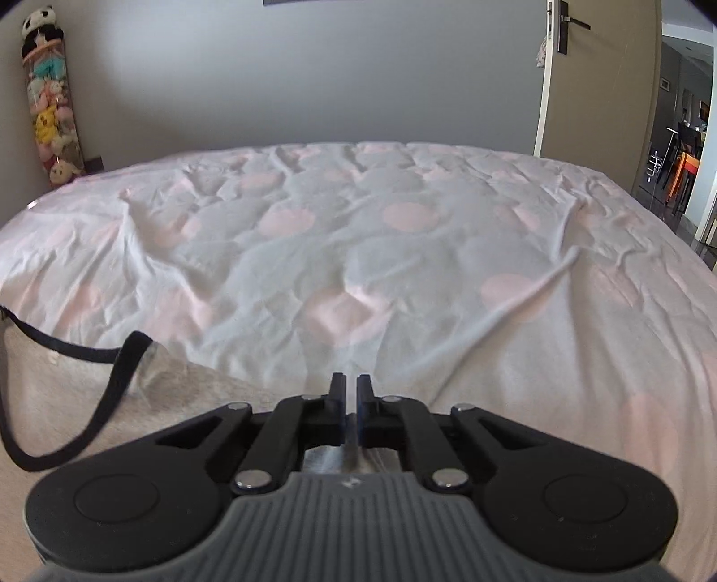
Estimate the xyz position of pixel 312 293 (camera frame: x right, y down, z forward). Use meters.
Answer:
(-0.026, -0.005, 0.218)

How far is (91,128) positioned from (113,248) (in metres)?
1.31

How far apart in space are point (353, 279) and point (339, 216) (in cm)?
8.2

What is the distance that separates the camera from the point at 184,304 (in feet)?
0.70

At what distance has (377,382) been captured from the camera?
16.9 cm

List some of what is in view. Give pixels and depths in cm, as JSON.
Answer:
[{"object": "door", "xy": [596, 76], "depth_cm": 87.8}, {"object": "bed", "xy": [403, 269], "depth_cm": 23.1}]

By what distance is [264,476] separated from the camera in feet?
0.19

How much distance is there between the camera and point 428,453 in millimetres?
65

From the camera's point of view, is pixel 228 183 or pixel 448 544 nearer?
pixel 448 544

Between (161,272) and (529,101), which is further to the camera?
(529,101)

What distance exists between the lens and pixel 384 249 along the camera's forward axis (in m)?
0.25

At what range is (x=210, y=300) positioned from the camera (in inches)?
8.48

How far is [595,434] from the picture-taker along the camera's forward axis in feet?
0.44

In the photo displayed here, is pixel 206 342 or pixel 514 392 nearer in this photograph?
pixel 514 392

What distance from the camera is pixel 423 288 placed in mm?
215

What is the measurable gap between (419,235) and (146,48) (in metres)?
1.34

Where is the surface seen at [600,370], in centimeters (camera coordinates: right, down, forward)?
(15.1, 4.2, 16.0)

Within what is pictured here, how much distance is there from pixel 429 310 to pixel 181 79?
1277 mm
